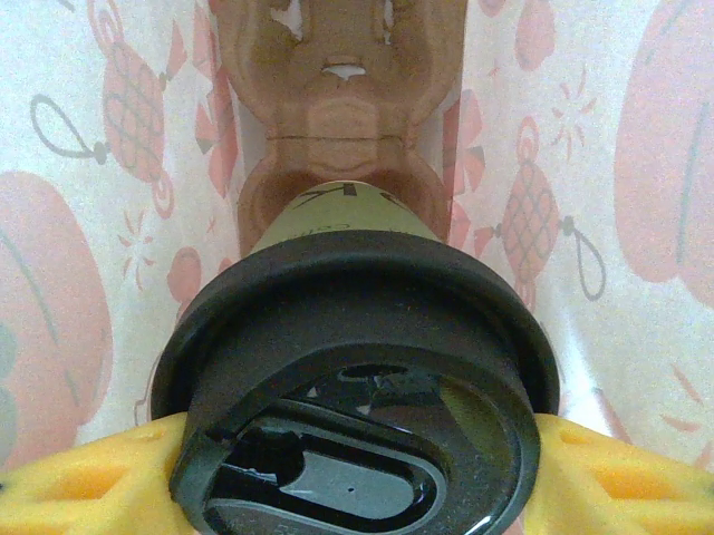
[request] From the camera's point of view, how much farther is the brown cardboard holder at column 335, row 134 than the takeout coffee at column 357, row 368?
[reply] approximately 13.9 cm
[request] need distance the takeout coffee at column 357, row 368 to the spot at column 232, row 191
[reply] approximately 16.3 cm
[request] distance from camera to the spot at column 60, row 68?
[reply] approximately 8.7 cm
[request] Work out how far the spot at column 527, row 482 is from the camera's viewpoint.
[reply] approximately 8.1 cm
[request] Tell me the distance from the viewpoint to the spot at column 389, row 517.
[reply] approximately 8.0 cm
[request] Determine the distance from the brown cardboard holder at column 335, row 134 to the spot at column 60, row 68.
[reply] approximately 13.2 cm
